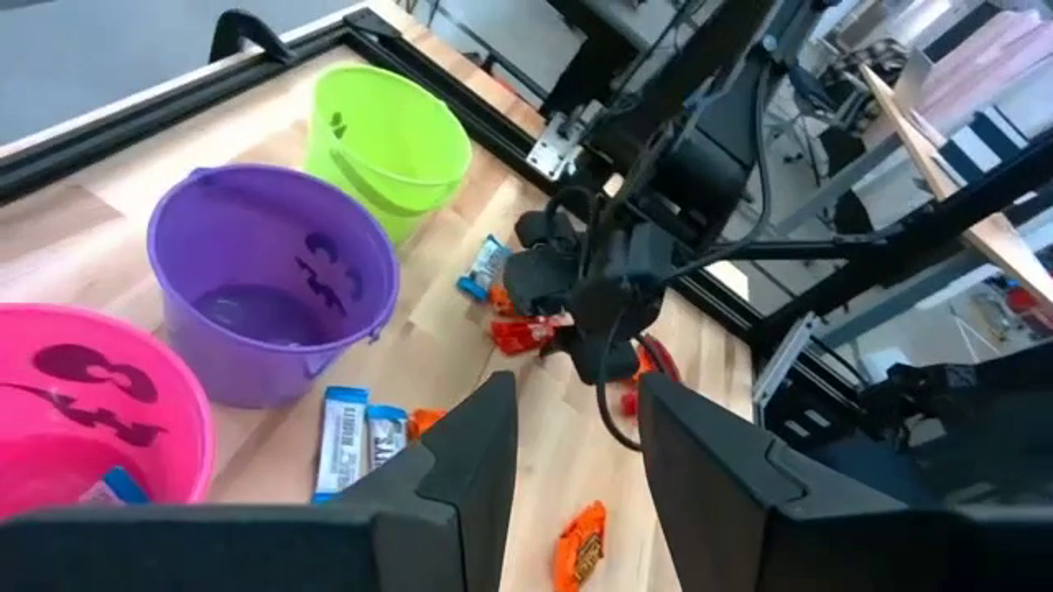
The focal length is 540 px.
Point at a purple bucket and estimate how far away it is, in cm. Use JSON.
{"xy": [272, 254], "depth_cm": 41.4}
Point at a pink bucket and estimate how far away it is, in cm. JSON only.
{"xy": [104, 403], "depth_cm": 29.7}
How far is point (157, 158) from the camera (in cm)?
45.1
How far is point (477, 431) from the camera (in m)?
0.077
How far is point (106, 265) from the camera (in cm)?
38.1
